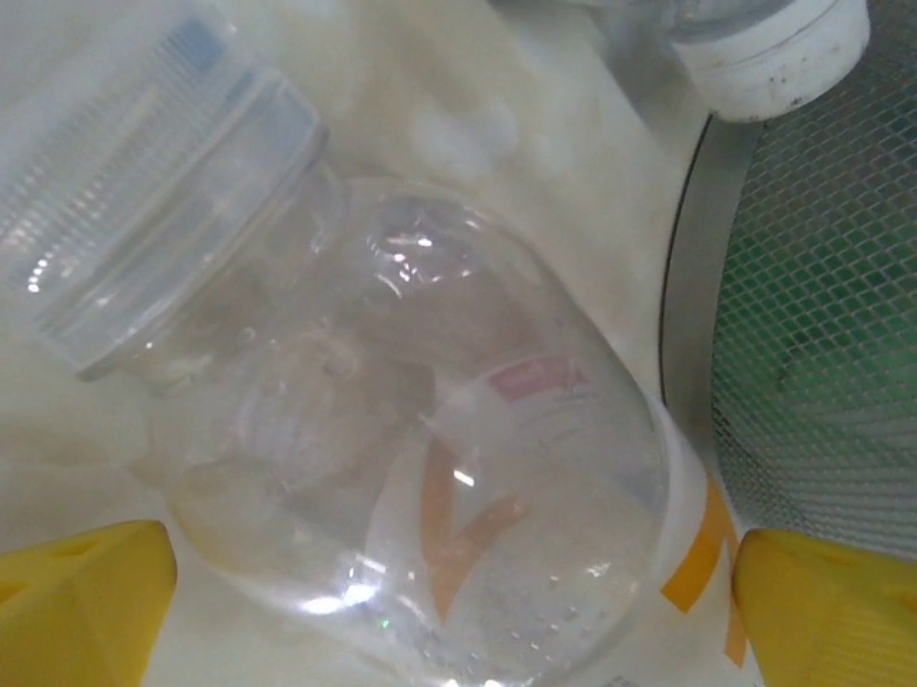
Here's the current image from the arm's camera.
the bottle @ x=421, y=464 lateral offset from the gripper axis	0.7 cm to the left.
the bottle @ x=421, y=464 along-axis offset from fingertips	2.4 cm.
